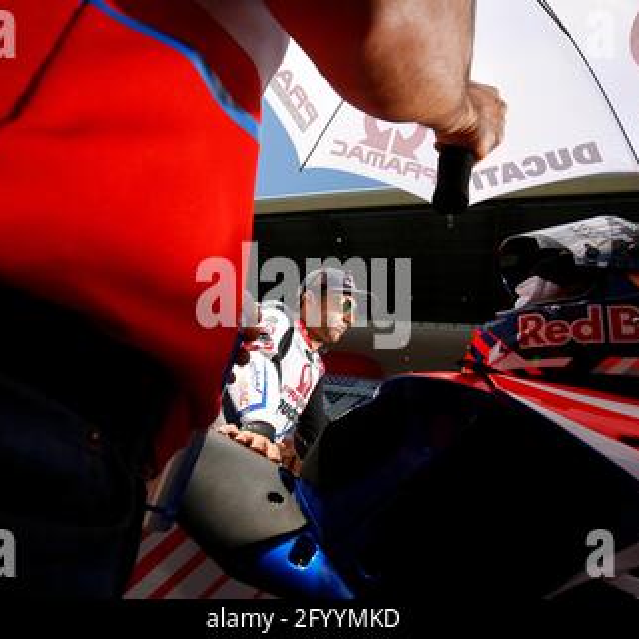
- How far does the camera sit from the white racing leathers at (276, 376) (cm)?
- Roughly 225.8 centimeters from the viewpoint.
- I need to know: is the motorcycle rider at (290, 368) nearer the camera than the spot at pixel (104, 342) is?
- Nope.
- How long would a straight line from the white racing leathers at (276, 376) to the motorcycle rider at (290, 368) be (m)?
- The distance is about 0.139 meters.
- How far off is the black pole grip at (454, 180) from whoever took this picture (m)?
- Somewhere near 0.866 meters.
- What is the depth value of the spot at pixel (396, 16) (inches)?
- It's roughly 26.4 inches from the lens.
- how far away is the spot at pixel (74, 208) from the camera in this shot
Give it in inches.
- That's 25.2 inches.
